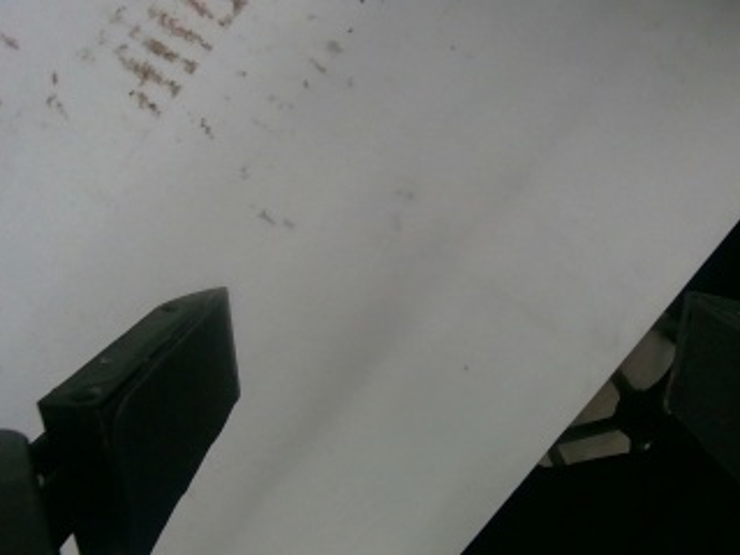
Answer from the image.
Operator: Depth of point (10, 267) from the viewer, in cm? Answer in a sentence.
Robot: Measured from the camera, point (10, 267) is 22.3 cm away.
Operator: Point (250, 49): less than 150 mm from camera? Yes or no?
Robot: No.
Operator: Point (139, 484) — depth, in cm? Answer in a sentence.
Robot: Point (139, 484) appears at a camera distance of 6.9 cm.
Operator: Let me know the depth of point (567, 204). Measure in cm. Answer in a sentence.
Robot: From where the picture was taken, point (567, 204) is about 21.5 cm away.
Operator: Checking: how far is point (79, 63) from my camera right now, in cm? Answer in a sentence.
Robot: Point (79, 63) is at a depth of 21.4 cm.
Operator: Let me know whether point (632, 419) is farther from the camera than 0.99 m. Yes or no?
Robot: No.
